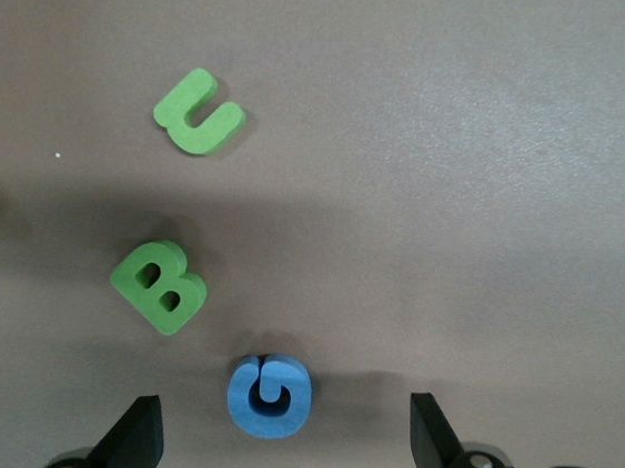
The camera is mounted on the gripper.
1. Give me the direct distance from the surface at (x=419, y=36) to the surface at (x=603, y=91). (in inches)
2.7 in.
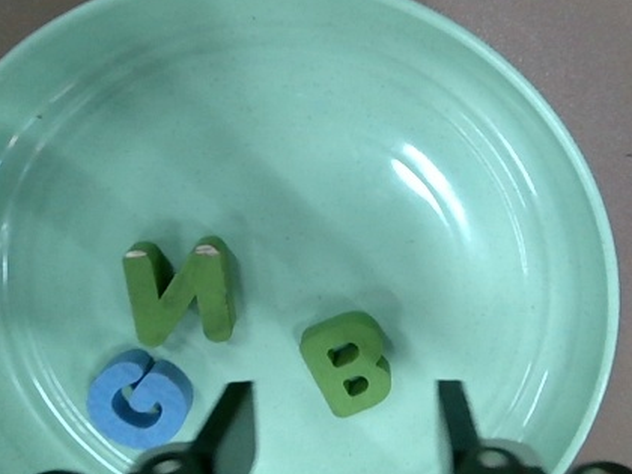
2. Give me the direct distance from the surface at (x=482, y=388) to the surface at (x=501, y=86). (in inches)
3.9 in.
